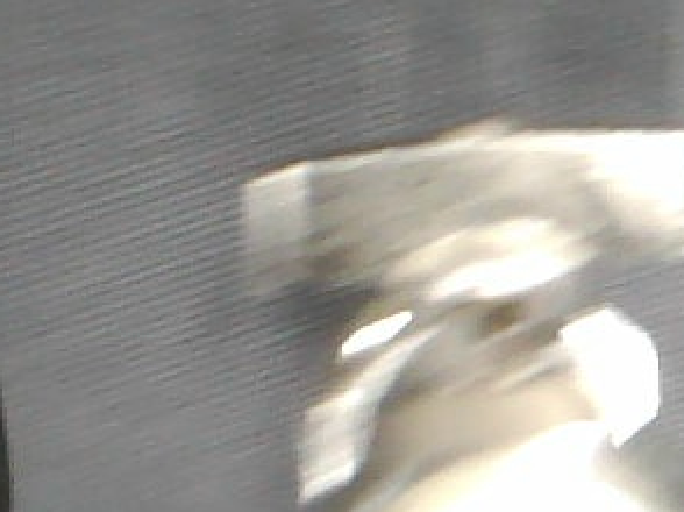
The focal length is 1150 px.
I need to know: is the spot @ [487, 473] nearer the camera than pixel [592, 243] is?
yep

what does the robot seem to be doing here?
It seems to be moving in close to a pale shiny object, but the task isn't clear from this frame.

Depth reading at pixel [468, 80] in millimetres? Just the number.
156

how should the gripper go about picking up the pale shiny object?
Get a steadier view first, then close slowly and gently on it.

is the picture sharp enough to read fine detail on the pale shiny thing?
No, it's too blurry.

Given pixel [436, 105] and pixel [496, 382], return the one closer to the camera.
pixel [496, 382]

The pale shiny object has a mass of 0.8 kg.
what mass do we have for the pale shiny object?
Its mass is 0.8 kg.

